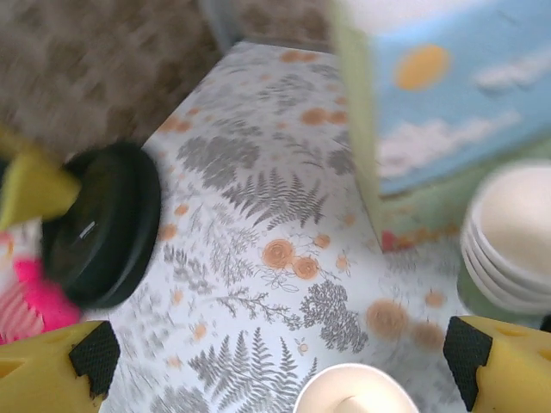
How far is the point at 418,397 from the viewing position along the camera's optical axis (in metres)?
0.31

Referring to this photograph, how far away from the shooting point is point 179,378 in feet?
1.23

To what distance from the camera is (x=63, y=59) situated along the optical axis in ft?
1.73

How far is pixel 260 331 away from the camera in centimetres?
37.8

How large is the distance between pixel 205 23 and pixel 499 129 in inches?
26.25

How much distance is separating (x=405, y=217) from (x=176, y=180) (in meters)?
0.37

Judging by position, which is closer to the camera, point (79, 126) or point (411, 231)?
point (411, 231)

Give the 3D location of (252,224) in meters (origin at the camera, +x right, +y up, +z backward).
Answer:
(-0.035, -0.024, -0.460)

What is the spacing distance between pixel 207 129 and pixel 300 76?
19.2 centimetres

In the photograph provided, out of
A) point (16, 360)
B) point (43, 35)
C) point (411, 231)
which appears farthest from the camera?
point (43, 35)

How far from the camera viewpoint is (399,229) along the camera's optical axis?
34.4 cm

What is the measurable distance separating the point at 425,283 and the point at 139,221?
31.4 centimetres

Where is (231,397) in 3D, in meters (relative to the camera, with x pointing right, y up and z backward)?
(-0.049, -0.200, -0.350)

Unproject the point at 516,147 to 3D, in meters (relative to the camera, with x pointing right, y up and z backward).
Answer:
(0.191, 0.047, -0.265)

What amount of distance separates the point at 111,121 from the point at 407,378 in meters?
0.62

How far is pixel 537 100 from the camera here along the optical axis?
227 millimetres

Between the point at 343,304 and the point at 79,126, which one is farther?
the point at 79,126

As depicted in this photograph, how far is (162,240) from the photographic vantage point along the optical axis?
48.6 centimetres

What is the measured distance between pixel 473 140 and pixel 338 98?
32.6 centimetres

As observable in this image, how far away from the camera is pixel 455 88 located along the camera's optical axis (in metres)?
0.21

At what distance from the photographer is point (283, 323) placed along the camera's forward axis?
1.234ft

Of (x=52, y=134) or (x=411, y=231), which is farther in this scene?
(x=52, y=134)

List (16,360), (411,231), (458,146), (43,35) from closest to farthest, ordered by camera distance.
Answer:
(16,360) < (458,146) < (411,231) < (43,35)
